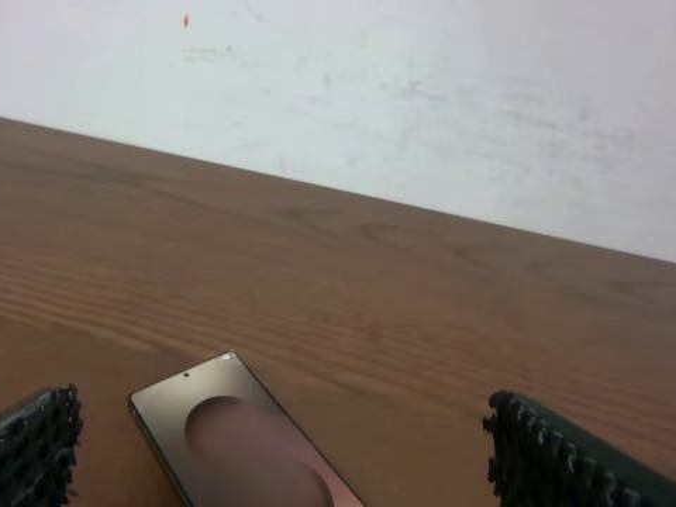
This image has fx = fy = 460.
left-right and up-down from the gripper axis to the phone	left 30 millimetres and down 143 millimetres
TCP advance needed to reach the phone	109 millimetres
